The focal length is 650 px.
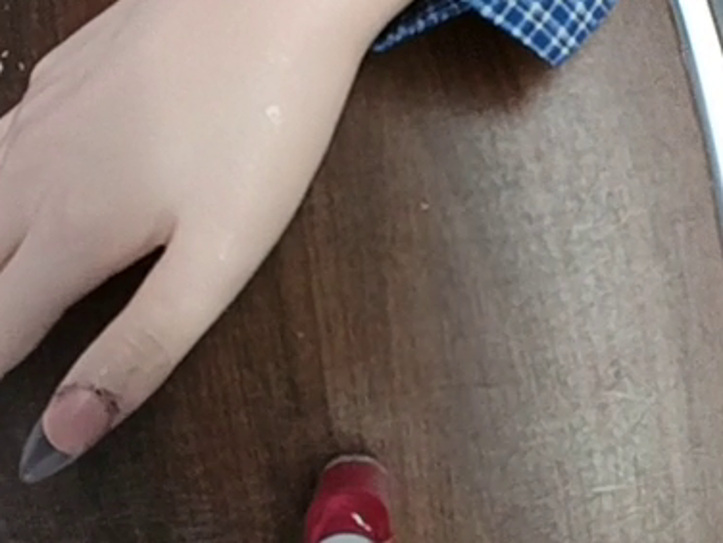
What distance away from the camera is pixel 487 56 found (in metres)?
0.168

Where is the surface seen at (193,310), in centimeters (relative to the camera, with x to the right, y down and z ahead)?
(-3.7, 0.9, 13.9)

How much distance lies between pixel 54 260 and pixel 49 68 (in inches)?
2.09

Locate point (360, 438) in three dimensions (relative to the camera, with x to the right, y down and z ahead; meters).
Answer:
(0.000, 0.044, 0.169)

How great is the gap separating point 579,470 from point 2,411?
17.1 centimetres

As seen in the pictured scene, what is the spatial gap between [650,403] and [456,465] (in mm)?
57

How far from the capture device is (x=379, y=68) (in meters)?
0.169

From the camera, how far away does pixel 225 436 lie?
171 mm

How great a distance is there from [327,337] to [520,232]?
2.28 inches

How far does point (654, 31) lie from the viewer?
0.166 meters

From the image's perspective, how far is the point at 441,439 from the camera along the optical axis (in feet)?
0.552

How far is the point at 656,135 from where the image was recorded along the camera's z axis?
166 millimetres

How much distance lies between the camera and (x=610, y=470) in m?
0.166

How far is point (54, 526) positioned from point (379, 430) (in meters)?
0.106

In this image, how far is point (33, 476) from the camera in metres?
0.121

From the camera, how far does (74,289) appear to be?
0.141 metres

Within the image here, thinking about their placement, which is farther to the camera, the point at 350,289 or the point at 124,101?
the point at 350,289

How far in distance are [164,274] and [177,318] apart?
0.033 feet

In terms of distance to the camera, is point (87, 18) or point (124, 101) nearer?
point (124, 101)

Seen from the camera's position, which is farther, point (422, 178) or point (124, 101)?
point (422, 178)

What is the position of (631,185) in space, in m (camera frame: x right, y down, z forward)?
(0.074, -0.024, 0.166)
